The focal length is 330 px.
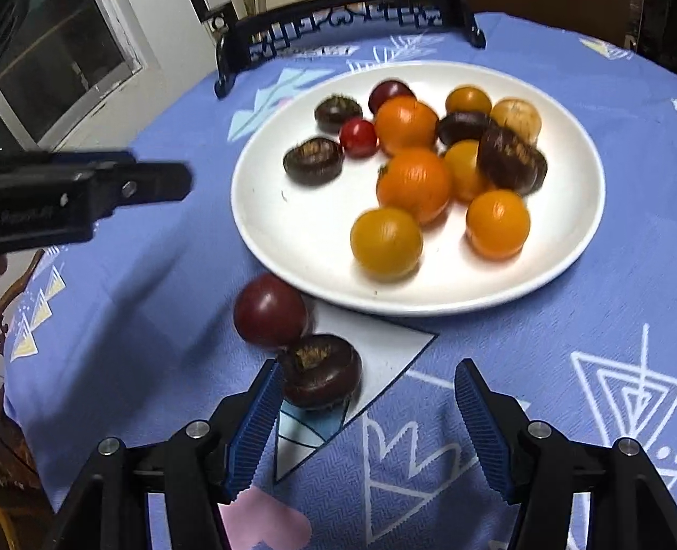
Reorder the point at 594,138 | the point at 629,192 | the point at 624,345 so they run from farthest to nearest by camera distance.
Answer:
the point at 594,138, the point at 629,192, the point at 624,345

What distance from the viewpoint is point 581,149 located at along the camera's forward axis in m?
0.168

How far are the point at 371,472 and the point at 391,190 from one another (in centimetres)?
14.4

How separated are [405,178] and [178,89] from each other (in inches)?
54.55

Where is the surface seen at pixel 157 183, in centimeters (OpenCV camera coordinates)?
(-7.7, -3.8, 12.0)

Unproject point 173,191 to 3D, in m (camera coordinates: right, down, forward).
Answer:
(-0.074, -0.037, 0.130)

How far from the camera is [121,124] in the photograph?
972 mm

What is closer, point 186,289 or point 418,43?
point 186,289

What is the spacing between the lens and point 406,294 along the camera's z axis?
164mm

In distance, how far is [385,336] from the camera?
0.170 m

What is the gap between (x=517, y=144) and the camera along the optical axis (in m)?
0.149

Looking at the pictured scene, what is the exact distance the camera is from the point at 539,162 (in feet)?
0.571

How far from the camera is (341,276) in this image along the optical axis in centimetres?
18.3

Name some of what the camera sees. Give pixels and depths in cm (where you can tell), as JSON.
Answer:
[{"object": "water chestnut", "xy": [322, 370]}, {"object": "dark red fruit", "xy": [270, 310], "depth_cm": 15.8}, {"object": "white plate", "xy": [572, 249], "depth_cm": 13.2}, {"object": "blue patterned cloth", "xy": [636, 345], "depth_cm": 12.3}]

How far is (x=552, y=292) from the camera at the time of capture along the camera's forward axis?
0.510 ft

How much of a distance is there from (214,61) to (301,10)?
112.2cm

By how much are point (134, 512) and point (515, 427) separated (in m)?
0.103

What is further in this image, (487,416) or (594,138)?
(594,138)
